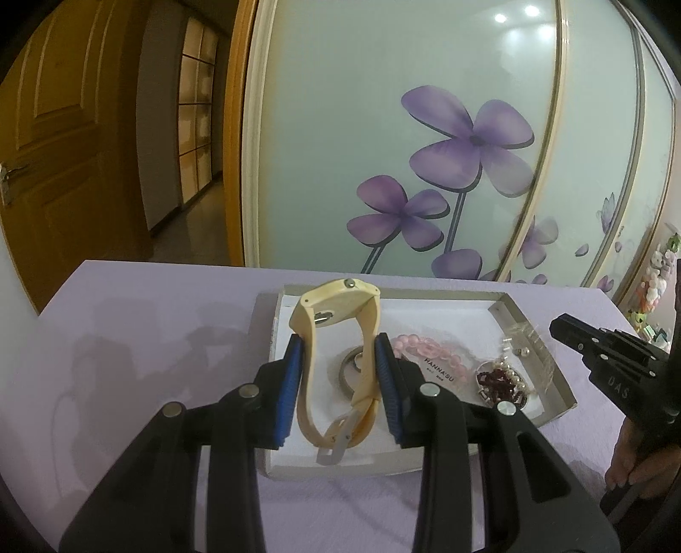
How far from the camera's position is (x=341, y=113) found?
0.492 m

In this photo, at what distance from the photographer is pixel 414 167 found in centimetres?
57.9

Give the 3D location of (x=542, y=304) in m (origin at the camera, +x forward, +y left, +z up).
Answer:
(0.346, -0.346, -0.046)

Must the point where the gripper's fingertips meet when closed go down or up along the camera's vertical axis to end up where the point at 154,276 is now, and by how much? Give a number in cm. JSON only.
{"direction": "up", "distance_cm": 3.6}

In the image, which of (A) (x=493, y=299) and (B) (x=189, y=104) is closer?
(A) (x=493, y=299)

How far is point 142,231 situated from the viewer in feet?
4.435

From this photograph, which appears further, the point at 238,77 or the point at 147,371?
the point at 238,77

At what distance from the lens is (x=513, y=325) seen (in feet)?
0.923

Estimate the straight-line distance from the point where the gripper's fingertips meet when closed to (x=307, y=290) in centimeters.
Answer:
14.5

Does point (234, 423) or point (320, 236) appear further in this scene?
point (320, 236)

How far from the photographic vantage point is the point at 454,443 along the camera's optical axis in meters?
0.053

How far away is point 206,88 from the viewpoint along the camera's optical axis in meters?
2.032

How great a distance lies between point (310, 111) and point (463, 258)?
60.6 centimetres

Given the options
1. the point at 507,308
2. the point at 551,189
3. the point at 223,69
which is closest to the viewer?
the point at 507,308

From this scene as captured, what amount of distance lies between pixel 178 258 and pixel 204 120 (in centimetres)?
181.3

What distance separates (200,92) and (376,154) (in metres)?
2.639

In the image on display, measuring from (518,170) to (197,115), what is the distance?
281.7 centimetres

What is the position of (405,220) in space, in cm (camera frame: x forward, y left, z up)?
(66.4, -17.5, 15.2)

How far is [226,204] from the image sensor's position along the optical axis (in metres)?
0.562

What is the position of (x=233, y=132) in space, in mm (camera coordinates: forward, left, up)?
(468, 228, 314)

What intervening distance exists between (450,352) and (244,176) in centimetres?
54.1

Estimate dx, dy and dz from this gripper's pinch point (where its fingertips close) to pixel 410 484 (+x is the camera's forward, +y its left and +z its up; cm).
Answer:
(0.9, -5.1, -11.4)

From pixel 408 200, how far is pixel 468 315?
41.2 cm

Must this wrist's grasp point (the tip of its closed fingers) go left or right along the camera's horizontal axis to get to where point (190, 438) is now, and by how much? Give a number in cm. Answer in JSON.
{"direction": "left", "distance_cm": 4.6}

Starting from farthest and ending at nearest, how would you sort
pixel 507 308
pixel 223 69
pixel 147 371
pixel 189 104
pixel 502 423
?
pixel 223 69 → pixel 189 104 → pixel 507 308 → pixel 147 371 → pixel 502 423

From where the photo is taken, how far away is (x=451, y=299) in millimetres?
302

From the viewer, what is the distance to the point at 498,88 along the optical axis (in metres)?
0.442
